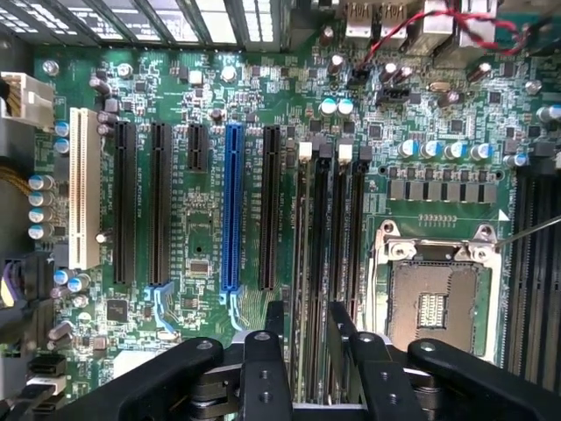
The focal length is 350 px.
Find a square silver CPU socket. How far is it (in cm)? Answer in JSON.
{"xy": [436, 295], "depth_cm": 19.7}
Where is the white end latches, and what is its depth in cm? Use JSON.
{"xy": [304, 149], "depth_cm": 17.7}
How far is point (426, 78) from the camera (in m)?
0.19
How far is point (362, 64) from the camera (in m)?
0.17
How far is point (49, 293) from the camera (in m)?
0.19
